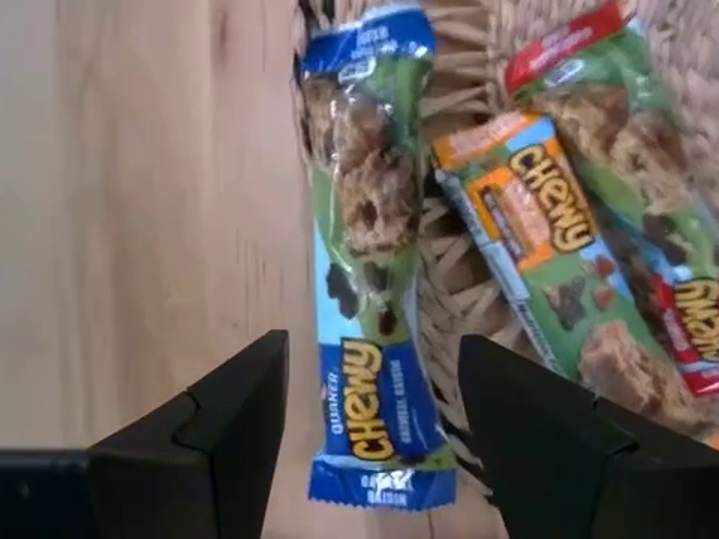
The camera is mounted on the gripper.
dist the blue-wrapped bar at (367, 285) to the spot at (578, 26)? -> 9.9cm
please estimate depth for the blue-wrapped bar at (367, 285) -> 13.3cm
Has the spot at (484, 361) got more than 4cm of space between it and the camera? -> yes
